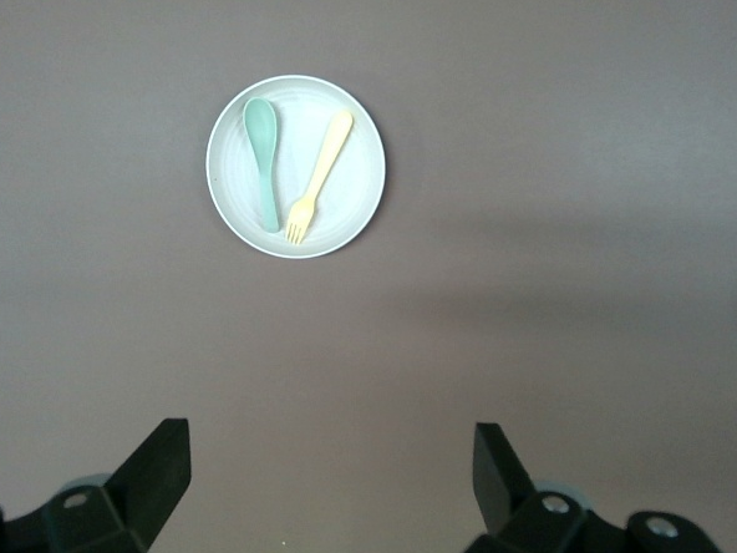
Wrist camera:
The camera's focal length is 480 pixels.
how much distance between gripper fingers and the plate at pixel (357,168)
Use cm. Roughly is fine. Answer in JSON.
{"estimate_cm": 42}

